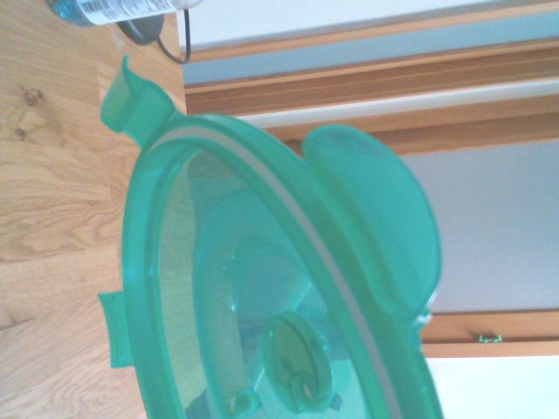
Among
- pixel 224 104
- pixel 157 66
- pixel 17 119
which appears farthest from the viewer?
pixel 224 104

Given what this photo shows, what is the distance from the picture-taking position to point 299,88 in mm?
2148

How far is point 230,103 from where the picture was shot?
223.6 cm

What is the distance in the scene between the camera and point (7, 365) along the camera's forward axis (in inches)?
17.24

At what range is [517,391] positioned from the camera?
2.48m

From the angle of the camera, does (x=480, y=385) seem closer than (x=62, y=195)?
No

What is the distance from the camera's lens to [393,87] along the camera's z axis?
2.05m

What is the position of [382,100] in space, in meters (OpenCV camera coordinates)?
(0.399, -0.410, 2.101)

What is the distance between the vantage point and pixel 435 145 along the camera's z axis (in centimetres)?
234.2

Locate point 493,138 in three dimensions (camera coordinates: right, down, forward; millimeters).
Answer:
(906, -282, 2275)

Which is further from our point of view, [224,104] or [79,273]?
[224,104]

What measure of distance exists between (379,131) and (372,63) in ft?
1.47

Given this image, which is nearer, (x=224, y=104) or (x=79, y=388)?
(x=79, y=388)

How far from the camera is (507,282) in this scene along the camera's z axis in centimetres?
238.9

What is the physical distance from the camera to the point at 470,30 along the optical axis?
5.775 ft

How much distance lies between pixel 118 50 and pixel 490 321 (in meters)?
2.24

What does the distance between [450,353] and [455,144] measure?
38.62 inches

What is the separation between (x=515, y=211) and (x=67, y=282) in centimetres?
217.5

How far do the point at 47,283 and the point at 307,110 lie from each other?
5.866 feet

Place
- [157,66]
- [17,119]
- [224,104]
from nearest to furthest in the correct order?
[17,119] < [157,66] < [224,104]

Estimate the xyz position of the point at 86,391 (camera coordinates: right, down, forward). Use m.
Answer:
(-0.197, 0.189, 0.540)

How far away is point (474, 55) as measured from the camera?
6.219 ft
